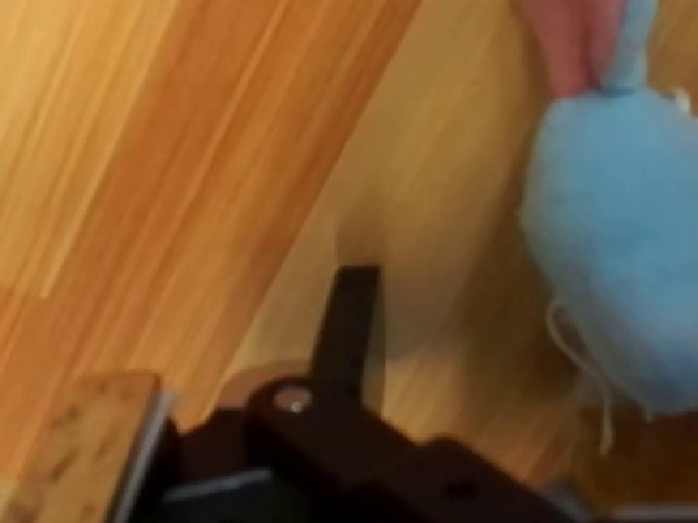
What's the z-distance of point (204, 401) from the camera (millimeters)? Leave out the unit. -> 171
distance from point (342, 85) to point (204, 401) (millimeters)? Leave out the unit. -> 62
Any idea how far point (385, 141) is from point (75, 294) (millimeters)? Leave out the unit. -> 55
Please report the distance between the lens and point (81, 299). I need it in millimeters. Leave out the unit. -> 161
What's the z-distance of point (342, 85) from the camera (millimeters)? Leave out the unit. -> 144
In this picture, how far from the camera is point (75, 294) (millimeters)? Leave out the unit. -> 161
